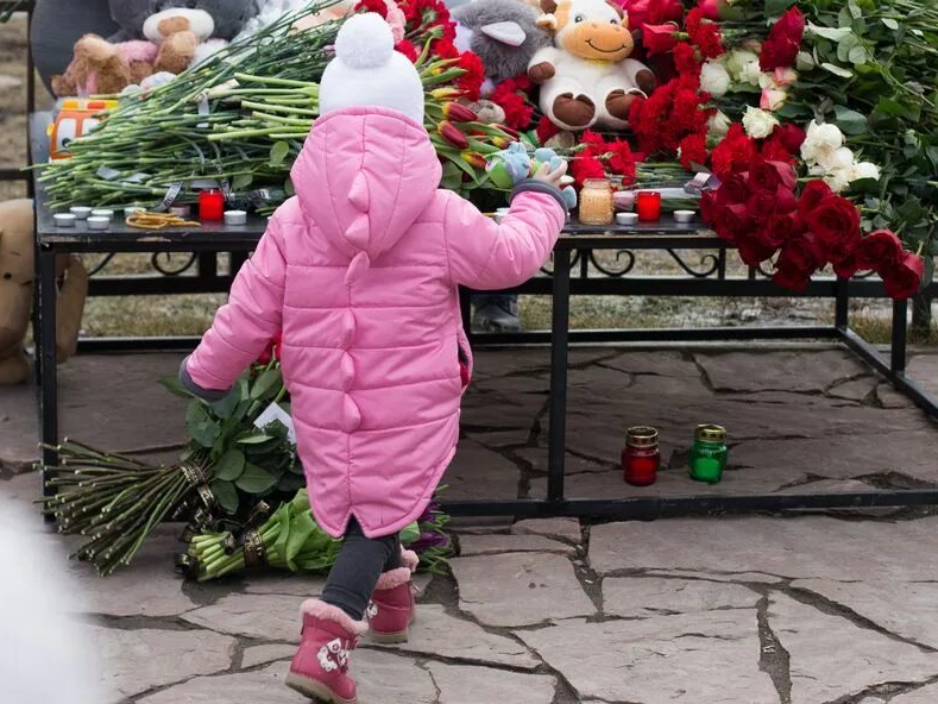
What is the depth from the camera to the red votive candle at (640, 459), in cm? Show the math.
Edge pixels: (640, 425), (640, 486)
Physical size parallel to the image plane ~ 15.2 cm
Size in the image = 486 - 425 = 61 px
Focal length ~ 1920 px
Depth = focal length * physical size / size in the image = 1920 * 15.2 / 61 = 478.4 cm
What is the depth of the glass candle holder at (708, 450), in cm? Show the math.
Edge pixels: (711, 423), (705, 483)
Physical size parallel to the image plane ~ 15.1 cm
Size in the image = sqrt((711 - 705)**2 + (483 - 423)**2) = 60 px
Depth = focal length * physical size / size in the image = 1920 * 15.1 / 60 = 483.2 cm
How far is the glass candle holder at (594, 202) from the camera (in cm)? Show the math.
Edge pixels: (596, 178), (596, 225)
Physical size parallel to the image plane ~ 11.0 cm
Size in the image = 225 - 178 = 47 px
Depth = focal length * physical size / size in the image = 1920 * 11.0 / 47 = 449.4 cm
